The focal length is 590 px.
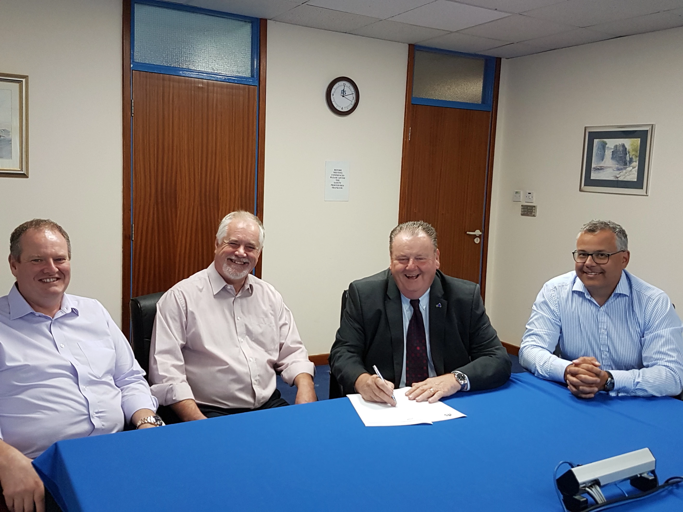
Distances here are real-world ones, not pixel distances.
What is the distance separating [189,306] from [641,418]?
1.69 meters

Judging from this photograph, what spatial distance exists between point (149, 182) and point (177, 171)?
0.21 metres

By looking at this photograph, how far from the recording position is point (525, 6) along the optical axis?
367 cm

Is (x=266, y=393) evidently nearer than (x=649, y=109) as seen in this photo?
Yes

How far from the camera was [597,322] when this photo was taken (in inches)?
93.7

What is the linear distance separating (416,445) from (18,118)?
3.09 metres

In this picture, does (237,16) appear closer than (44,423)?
No

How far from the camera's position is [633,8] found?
11.9 ft

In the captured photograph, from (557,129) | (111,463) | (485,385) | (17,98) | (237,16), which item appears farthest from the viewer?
(557,129)

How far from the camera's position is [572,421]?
1845mm

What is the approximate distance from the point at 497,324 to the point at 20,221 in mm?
3955

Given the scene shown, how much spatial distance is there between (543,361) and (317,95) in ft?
9.49

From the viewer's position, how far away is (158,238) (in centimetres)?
401

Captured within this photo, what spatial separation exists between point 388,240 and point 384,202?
37 centimetres

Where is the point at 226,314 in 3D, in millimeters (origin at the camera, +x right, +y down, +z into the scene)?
(-481, 246, 2477)

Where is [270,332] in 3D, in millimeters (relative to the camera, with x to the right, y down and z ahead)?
(-306, 331, 2557)

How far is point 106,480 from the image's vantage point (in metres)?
1.38

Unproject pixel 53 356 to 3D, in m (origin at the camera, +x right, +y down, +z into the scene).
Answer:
(-0.94, 0.33, 1.94)

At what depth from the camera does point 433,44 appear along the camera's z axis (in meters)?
4.79

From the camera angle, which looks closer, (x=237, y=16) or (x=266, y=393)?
(x=266, y=393)

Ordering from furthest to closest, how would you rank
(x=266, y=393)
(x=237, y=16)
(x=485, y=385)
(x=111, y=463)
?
(x=237, y=16) → (x=266, y=393) → (x=485, y=385) → (x=111, y=463)

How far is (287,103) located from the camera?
435cm

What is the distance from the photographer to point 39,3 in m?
3.46
